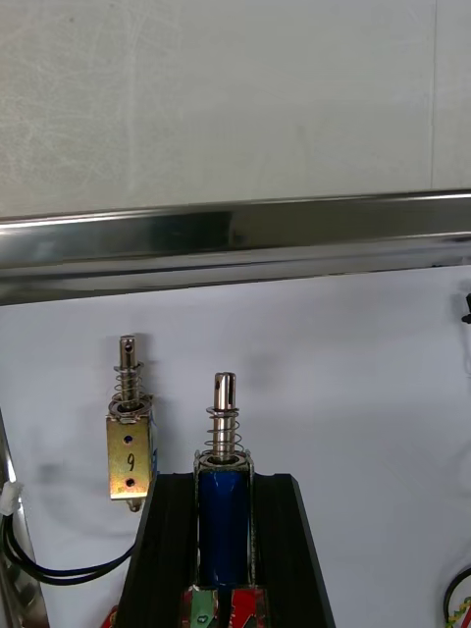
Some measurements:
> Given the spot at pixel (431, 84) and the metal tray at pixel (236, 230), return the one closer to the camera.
The metal tray at pixel (236, 230) is in front.
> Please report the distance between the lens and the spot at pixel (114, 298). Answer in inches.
I'd estimate 4.9 inches.
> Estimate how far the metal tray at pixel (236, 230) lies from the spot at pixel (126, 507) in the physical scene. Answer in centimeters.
They're about 11.0 centimeters apart.
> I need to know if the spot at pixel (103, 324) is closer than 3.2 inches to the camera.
no
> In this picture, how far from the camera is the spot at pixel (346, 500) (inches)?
Maybe 5.9 inches.
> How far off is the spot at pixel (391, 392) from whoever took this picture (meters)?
It's 0.142 meters away.
